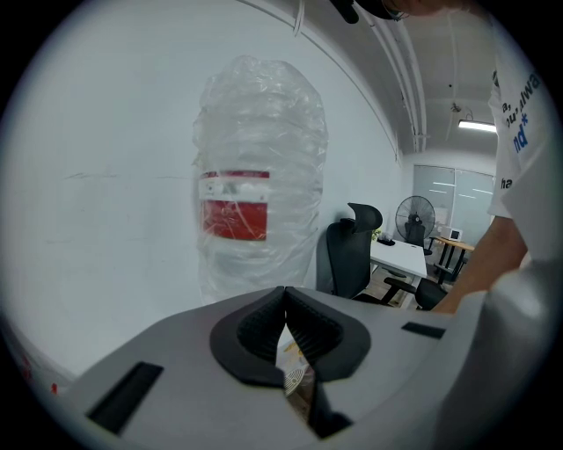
depth margin the spot at pixel (382,235) over the spot at pixel (361,152): 377 mm.
distance the spot at pixel (361,152) to the spot at pixel (369,208): 448 mm.
more distant: the spot at pixel (280,214) or the spot at pixel (390,209): The spot at pixel (390,209).
depth at the spot at pixel (292,225): 188 mm.
the spot at pixel (236,252) camera distance: 180 mm.
